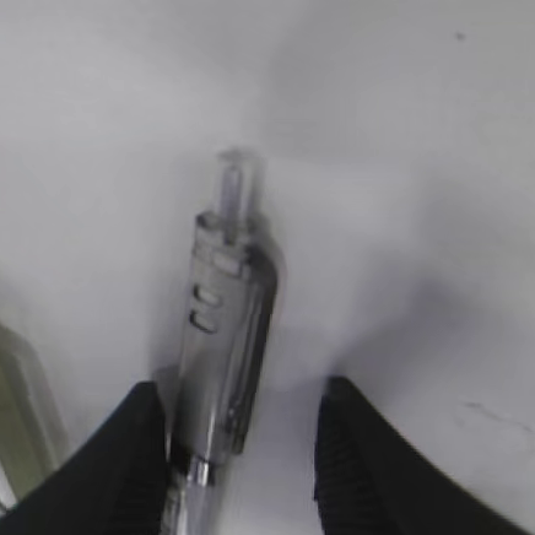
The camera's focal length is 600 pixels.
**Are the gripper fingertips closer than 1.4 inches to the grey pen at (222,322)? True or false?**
true

